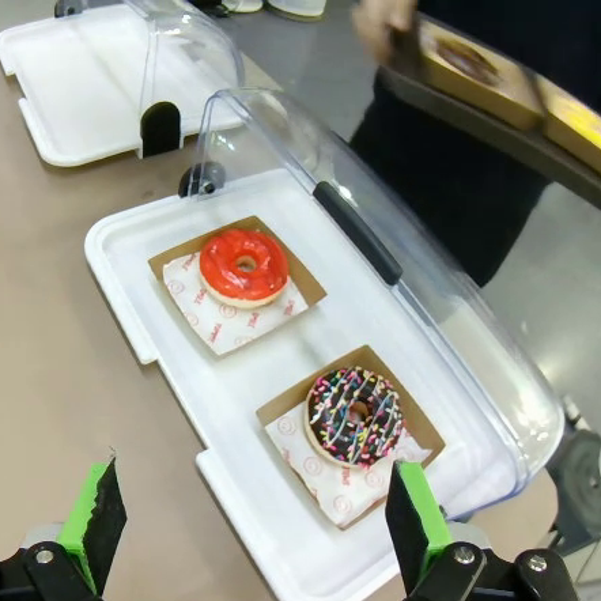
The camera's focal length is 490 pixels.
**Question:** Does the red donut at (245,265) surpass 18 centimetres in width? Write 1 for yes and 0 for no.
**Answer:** 0

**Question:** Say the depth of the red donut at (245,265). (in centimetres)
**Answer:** 50.6 centimetres.

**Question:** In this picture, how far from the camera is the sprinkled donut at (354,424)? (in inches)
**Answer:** Approximately 16.8 inches.

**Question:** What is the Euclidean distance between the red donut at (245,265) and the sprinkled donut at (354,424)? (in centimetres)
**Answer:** Close to 19.6 centimetres.

